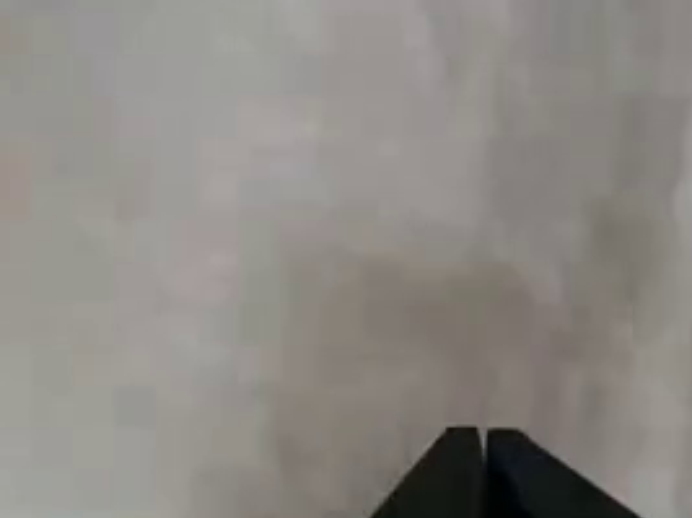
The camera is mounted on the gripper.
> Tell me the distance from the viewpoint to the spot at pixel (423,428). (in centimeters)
13.9 centimeters.
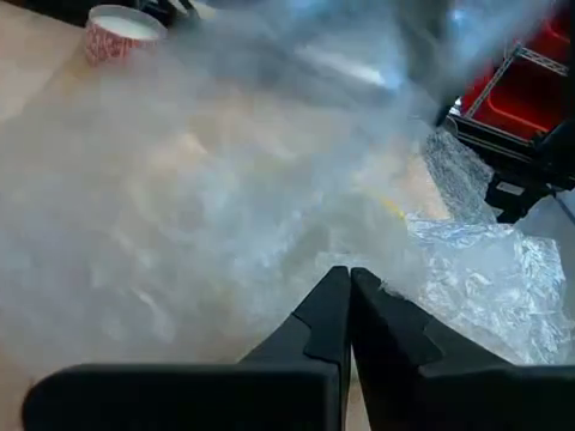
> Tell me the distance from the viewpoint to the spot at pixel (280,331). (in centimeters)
6.9 centimeters.
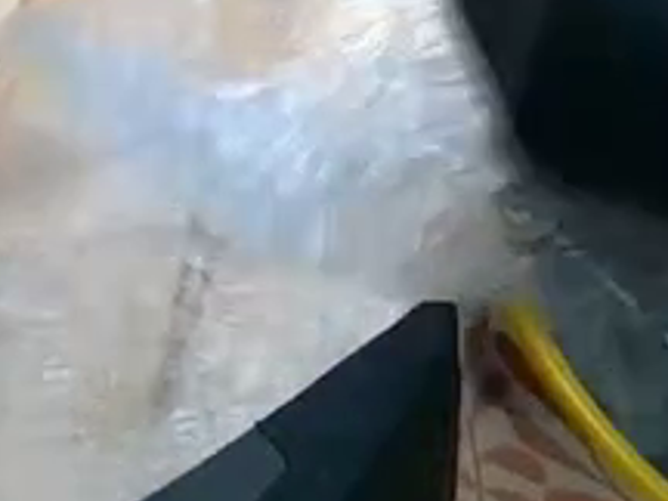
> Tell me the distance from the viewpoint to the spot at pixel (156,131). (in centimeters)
22.8 centimeters.
